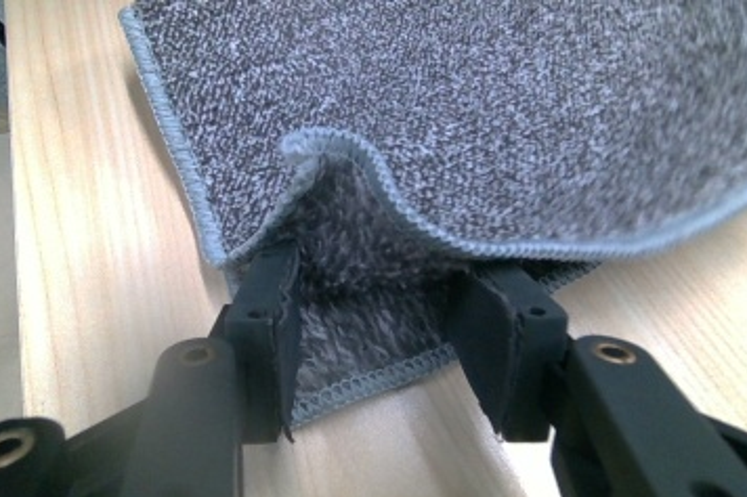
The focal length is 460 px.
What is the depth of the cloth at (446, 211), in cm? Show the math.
True span ~ 13.9 cm
Edge pixels: (194, 211), (737, 211)
Span in pixels = 737 - 194 = 543 px
Distance = focal length * true span / span in pixels = 460 * 13.9 / 543 = 11.8 cm
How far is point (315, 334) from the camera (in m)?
0.093
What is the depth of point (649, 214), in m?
0.101
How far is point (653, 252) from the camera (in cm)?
11.4
